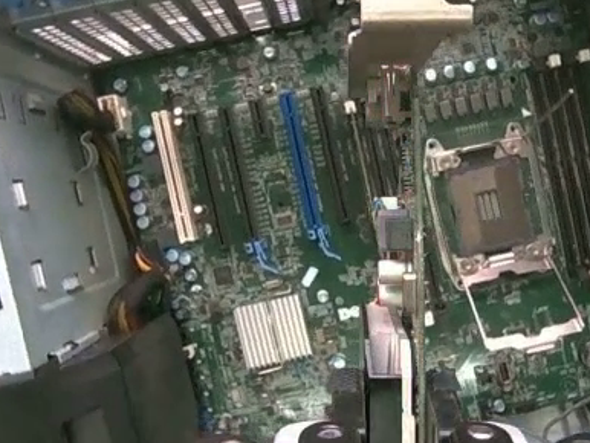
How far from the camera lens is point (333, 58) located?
0.40 metres

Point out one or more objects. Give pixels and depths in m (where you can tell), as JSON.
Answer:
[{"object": "small finned heatsink", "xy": [271, 330], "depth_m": 0.399}, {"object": "gpu", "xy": [399, 29]}]

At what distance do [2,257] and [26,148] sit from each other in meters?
0.07

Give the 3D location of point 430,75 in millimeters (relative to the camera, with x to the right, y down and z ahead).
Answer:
(89, -95, 384)

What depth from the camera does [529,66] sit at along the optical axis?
1.251 ft

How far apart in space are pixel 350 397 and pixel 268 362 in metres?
0.28

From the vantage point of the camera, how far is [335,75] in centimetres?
39.5

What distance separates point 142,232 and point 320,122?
0.14 meters

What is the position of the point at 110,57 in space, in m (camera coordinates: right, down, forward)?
(-0.114, -0.103, 0.388)

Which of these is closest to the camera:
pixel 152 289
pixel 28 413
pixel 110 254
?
pixel 28 413

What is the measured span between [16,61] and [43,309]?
4.90 inches

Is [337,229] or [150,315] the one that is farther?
[337,229]

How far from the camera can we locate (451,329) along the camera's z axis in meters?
0.40

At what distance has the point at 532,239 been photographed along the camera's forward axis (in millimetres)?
387

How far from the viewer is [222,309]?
1.338 ft

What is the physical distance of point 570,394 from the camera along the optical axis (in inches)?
15.47

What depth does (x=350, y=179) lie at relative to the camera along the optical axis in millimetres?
396

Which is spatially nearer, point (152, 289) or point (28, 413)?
point (28, 413)
